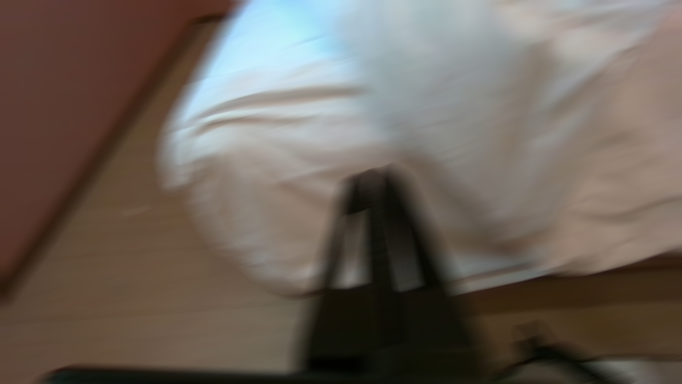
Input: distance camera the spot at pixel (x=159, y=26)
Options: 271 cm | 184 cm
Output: 184 cm
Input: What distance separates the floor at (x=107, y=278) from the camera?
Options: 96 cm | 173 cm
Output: 96 cm
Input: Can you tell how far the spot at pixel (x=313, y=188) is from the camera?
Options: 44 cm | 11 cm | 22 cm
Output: 44 cm
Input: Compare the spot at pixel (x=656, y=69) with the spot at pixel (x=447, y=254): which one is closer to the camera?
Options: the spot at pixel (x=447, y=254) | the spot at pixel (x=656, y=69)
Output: the spot at pixel (x=656, y=69)
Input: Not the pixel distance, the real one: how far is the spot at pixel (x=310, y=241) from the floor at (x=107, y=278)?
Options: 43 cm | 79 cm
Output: 79 cm
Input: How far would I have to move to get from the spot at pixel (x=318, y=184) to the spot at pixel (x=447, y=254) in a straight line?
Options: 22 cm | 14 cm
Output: 22 cm
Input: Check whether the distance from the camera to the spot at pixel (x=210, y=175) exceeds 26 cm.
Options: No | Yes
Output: Yes
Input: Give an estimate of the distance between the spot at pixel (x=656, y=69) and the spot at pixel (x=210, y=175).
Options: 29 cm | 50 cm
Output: 50 cm
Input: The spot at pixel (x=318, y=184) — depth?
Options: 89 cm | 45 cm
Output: 45 cm
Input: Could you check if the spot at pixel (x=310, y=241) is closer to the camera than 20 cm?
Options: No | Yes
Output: No
